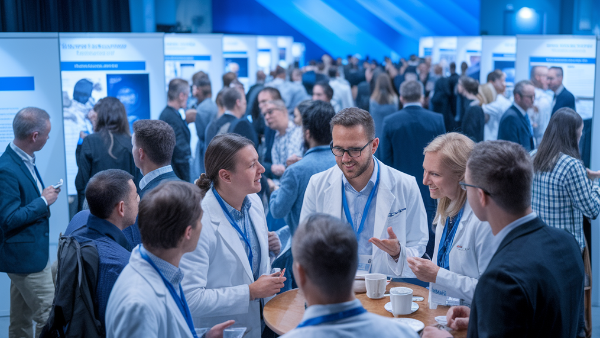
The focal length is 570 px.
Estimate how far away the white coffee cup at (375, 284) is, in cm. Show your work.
Edges: (375, 273), (375, 298)
True size ≈ 10.4 cm
Apparent size = 298 - 273 = 25 px
Distance from the camera = focal length * true size / apparent size = 570 * 10.4 / 25 = 237.1 cm
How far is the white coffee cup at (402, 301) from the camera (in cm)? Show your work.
Edges: (397, 286), (397, 317)
True size ≈ 11.3 cm
Apparent size = 317 - 286 = 31 px
Distance from the camera = focal length * true size / apparent size = 570 * 11.3 / 31 = 207.8 cm
